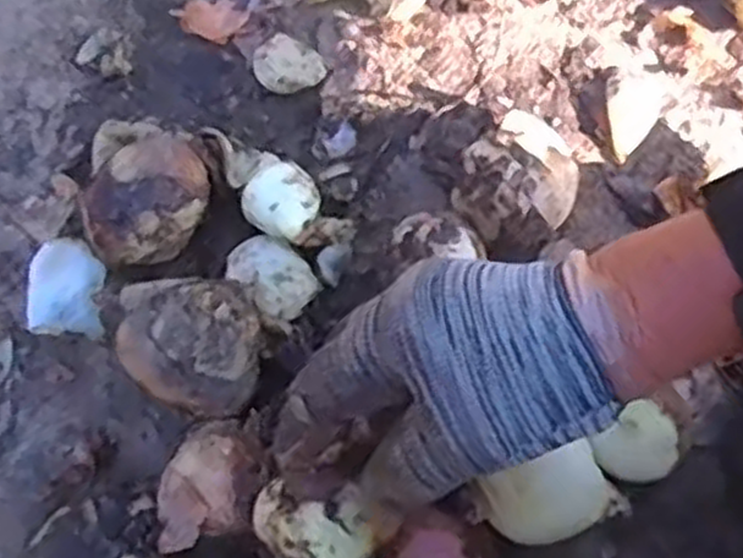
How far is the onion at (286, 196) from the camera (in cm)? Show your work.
Endpoints: (252, 174), (311, 223)
Real size ≈ 4.1 cm
Size in pixels = √((311 − 252)² + (223 − 174)²) = 77 px
Focal length ≈ 880 px
Depth = focal length × real size ÷ size in pixels = 880 × 4.1 ÷ 77 = 46.9 cm
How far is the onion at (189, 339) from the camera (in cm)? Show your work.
Endpoints: (114, 345), (264, 345)
Real size ≈ 7.3 cm
Size in pixels = 264 − 114 = 150 px
Depth = focal length × real size ÷ size in pixels = 880 × 7.3 ÷ 150 = 42.8 cm
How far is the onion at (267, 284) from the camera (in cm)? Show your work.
Endpoints: (239, 243), (305, 307)
Real size ≈ 4.9 cm
Size in pixels = √((305 − 239)² + (307 − 243)²) = 92 px
Depth = focal length × real size ÷ size in pixels = 880 × 4.9 ÷ 92 = 46.9 cm
